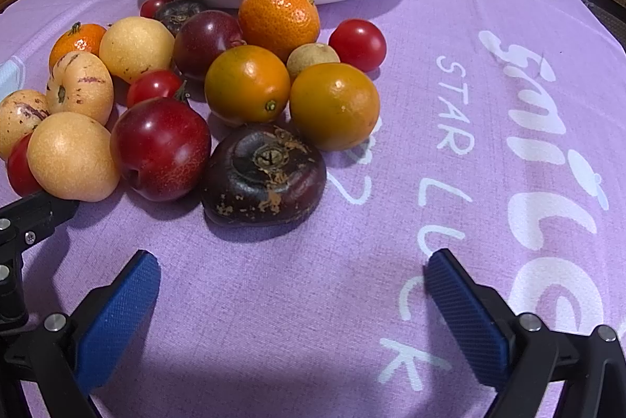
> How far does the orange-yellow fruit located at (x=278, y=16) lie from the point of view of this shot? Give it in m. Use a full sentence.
The orange-yellow fruit located at (x=278, y=16) has a depth from the camera of 0.156 meters.
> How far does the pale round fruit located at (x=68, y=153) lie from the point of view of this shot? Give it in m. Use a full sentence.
The pale round fruit located at (x=68, y=153) has a depth from the camera of 0.105 meters.
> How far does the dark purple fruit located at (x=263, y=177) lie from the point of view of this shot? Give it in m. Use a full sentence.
The dark purple fruit located at (x=263, y=177) has a depth from the camera of 0.114 meters.
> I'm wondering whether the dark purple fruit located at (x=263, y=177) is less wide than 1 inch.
Nope.
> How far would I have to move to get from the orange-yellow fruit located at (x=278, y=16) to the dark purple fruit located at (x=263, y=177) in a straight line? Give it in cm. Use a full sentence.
Between the orange-yellow fruit located at (x=278, y=16) and the dark purple fruit located at (x=263, y=177), the distance is 9.2 centimeters.
